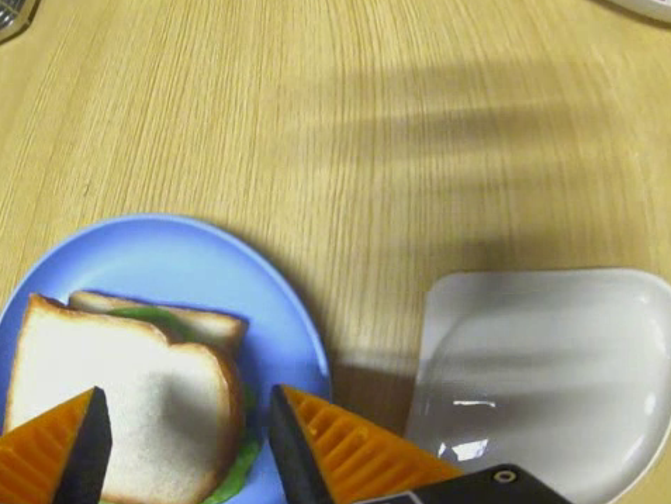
| the top bread slice @ column 130, row 400 z distance from camera | 18.3 centimeters. |
| true distance the round wooden table @ column 397, row 120 to the top bread slice @ column 130, row 400 | 20.7 centimeters. |
| the white tray @ column 559, row 373 compared to point column 86, row 102, nearer | The white tray @ column 559, row 373. |
| point column 196, row 162/point column 484, row 489 closer to camera | Point column 484, row 489. |
| point column 439, row 454 depth estimate | 18.2 centimeters. |
| distance from camera to the blue plate @ column 172, row 259 | 22.7 centimeters. |
| lens-to-round wooden table @ column 397, row 120 distance | 23.9 centimeters. |
| farther item, point column 142, row 158 vs point column 45, row 28 | Point column 45, row 28. |
